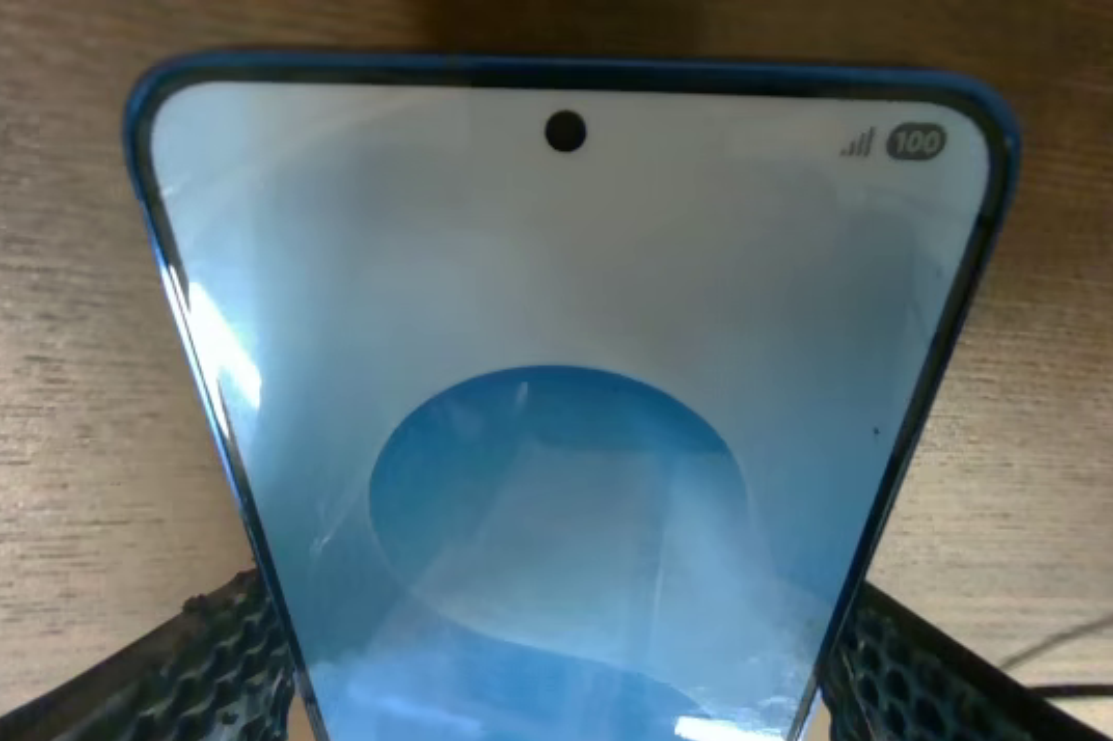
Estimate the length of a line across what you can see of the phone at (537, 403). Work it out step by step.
Physical size ≈ 7.2 cm
Edges: (204, 396), (925, 413)
Apparent size = √((925 − 204)² + (413 − 396)²) = 721 px
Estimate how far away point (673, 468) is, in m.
0.070
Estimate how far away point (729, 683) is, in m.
0.089
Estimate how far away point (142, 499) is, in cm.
11.5
